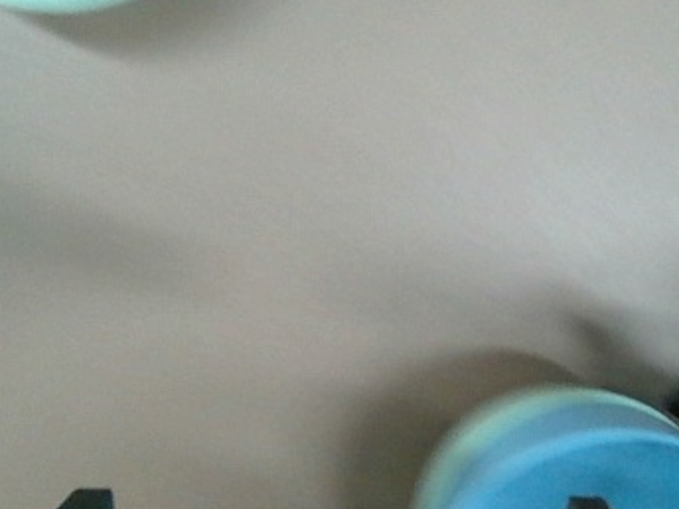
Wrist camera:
> Tell me the distance from the viewpoint to the green bowl @ column 433, row 500. Give it in centimetres.
About 28.9 centimeters from the camera.
> Tell me the distance from the viewpoint to the spot at pixel column 555, row 44. Give it in centimetres.
About 33.3 centimeters from the camera.
> Tell me the distance from the viewpoint to the spot at pixel column 599, row 73. Give it in centimetres.
About 33.7 centimeters from the camera.
> Tell me the distance from the viewpoint to the spot at pixel column 160, row 375. Give it in centimetres.
About 34.2 centimeters from the camera.
> Tell me the distance from the viewpoint to the spot at pixel column 608, row 111. Give it in centimetres.
About 34.0 centimeters from the camera.
> Tell me the distance from the viewpoint to the spot at pixel column 439, row 251. Give it in centimetres.
About 34.4 centimeters from the camera.
